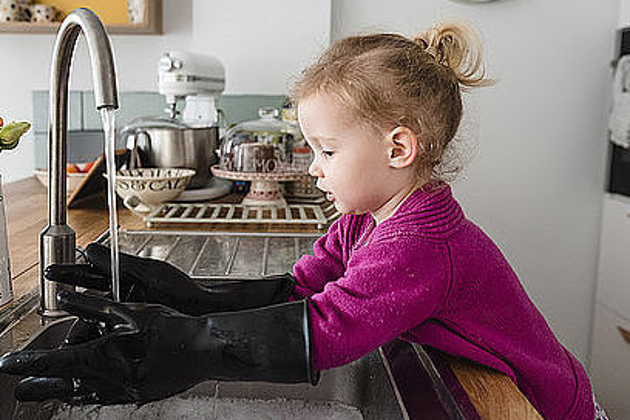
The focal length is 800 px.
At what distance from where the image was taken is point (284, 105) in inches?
98.6

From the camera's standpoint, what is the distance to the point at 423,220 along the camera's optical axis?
0.86 metres

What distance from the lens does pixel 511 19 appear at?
275cm

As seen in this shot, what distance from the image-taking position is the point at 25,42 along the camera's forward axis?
2.71 metres

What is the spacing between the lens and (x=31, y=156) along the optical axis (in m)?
2.84

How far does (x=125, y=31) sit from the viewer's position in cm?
254

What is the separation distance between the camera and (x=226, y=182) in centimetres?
225

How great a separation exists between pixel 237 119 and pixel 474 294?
6.32 feet

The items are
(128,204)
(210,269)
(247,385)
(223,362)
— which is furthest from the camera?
(128,204)

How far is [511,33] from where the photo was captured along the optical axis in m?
2.76

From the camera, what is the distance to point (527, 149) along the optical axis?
2.82 metres

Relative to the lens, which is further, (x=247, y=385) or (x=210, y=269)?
(x=210, y=269)

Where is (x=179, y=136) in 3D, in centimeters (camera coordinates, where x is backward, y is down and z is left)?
(-210, -19, 36)

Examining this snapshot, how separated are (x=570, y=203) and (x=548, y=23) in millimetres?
632

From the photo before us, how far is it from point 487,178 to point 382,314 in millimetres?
2127

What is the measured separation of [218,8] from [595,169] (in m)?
1.42

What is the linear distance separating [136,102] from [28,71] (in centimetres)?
39

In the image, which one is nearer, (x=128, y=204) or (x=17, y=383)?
(x=17, y=383)

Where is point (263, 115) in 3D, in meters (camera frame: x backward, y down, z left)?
(-2.21, -0.26, 0.14)

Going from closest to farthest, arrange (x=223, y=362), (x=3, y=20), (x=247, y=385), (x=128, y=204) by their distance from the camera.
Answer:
(x=223, y=362) < (x=247, y=385) < (x=128, y=204) < (x=3, y=20)

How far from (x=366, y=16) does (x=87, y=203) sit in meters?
1.24

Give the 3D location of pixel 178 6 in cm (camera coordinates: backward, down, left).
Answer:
(-270, -69, 46)
